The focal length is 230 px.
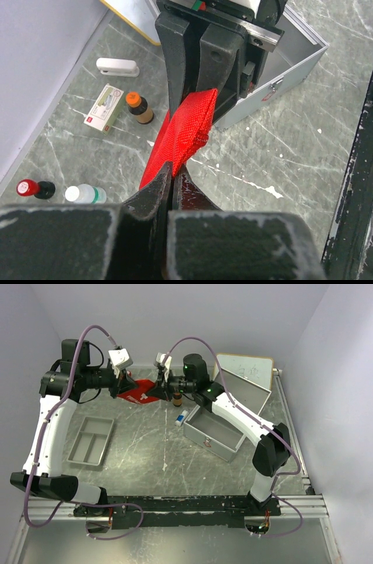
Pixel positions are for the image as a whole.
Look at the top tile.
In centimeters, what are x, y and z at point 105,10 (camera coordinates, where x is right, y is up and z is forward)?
(-24.1, 39.4, 67.8)

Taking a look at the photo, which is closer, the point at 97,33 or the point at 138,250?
the point at 138,250

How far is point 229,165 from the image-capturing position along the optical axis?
509 millimetres

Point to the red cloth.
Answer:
(181,137)

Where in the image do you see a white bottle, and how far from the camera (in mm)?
(84, 194), 442 mm

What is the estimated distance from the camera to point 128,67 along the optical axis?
56.8 centimetres

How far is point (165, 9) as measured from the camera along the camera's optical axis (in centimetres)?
13.8

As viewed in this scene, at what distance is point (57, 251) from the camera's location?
0.032 meters

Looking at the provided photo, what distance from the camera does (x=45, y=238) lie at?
0.108ft

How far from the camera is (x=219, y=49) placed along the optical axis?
126 millimetres

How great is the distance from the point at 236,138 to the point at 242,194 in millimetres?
127

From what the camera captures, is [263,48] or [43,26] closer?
[263,48]

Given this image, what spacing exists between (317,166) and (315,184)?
0.131 ft

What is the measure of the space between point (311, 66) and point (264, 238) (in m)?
0.555

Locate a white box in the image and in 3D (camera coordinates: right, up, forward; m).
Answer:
(103, 109), at (-0.195, 0.075, 0.541)

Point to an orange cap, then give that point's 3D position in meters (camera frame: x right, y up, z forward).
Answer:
[133, 98], at (-0.108, 0.089, 0.472)

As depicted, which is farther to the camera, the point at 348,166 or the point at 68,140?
the point at 68,140

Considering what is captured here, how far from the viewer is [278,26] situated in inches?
20.48

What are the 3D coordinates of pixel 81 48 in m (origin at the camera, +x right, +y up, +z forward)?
(-0.299, 0.266, 0.646)

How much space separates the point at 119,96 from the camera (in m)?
0.548

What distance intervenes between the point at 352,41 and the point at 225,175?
1.543ft
